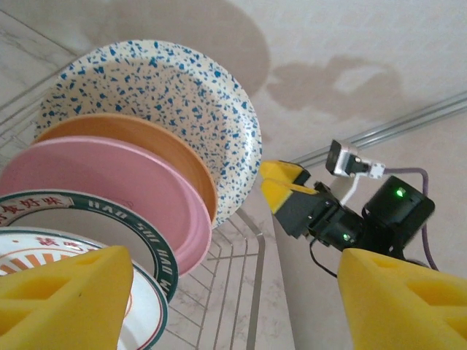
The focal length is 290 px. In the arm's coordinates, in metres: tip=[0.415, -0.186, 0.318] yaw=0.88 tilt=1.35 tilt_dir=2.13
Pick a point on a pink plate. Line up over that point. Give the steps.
Pink plate: pixel (109, 182)
Going straight down, the gripper lands: left of the picture
Error right in the picture ≈ 0.027 m
Error up in the picture ≈ 0.118 m
Picture right, in the arm's axes = (cos(yaw), sin(yaw)) = (cos(0.88), sin(0.88)) = (0.637, 0.771)
Picture up, in the arm's axes = (-sin(yaw), cos(yaw)) = (-0.771, 0.637)
Move = error right * picture right + error up * picture up = 0.027 * (0.637, 0.771) + 0.118 * (-0.771, 0.637) = (-0.074, 0.096) m
Goal = tip + move = (0.415, -0.186) + (-0.074, 0.096) = (0.341, -0.090) m
Distance to move = sqrt((-0.074)^2 + 0.096^2) = 0.121 m
Already lined up (within 0.02 m)? 0.121 >= 0.02, so no
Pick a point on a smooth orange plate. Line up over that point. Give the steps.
Smooth orange plate: pixel (146, 138)
Going straight down, the gripper lands: left of the picture
Error right in the picture ≈ 0.025 m
Error up in the picture ≈ 0.148 m
Picture right, in the arm's axes = (cos(yaw), sin(yaw)) = (cos(0.88), sin(0.88)) = (0.637, 0.771)
Picture up, in the arm's axes = (-sin(yaw), cos(yaw)) = (-0.771, 0.637)
Move = error right * picture right + error up * picture up = 0.025 * (0.637, 0.771) + 0.148 * (-0.771, 0.637) = (-0.098, 0.114) m
Goal = tip + move = (0.415, -0.186) + (-0.098, 0.114) = (0.317, -0.072) m
Distance to move = sqrt((-0.098)^2 + 0.114^2) = 0.150 m
Already lined up (within 0.02 m)? 0.150 >= 0.02, so no
